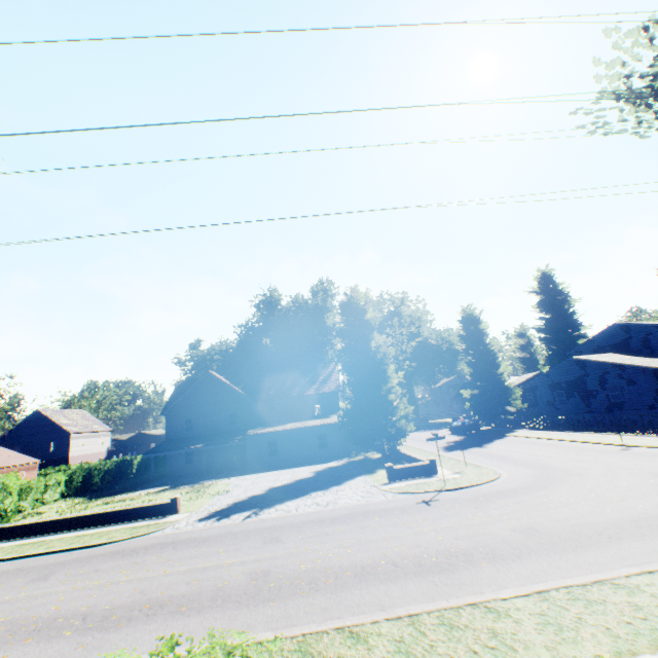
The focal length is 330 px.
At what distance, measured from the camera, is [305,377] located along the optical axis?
42.4m

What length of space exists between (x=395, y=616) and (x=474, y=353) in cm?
4027

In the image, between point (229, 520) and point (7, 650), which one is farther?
point (229, 520)

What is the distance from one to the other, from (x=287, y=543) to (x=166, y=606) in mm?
4159

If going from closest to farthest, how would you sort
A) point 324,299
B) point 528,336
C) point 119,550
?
1. point 119,550
2. point 324,299
3. point 528,336

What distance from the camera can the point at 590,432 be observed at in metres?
26.4

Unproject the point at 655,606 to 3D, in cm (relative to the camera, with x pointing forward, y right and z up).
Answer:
(580, 575, -488)

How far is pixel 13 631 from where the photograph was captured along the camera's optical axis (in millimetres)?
8109

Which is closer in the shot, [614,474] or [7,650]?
[7,650]

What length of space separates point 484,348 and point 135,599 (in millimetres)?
41548

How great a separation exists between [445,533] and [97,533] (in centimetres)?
1641

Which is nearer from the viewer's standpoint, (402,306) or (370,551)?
(370,551)

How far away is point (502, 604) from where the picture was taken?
6.43 meters

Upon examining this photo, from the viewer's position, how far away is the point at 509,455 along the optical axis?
71.4 feet

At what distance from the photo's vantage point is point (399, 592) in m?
7.52

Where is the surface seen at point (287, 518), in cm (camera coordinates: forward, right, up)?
(1441, -182, -831)

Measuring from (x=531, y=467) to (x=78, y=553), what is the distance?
71.2ft

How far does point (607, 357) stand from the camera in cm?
3309

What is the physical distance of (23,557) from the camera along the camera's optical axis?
14.1 m

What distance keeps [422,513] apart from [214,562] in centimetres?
758

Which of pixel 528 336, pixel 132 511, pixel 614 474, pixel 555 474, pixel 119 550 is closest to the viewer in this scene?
pixel 119 550

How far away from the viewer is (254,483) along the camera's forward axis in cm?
2458

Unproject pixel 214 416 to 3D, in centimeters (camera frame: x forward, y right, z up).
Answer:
(3834, -1336, -1024)
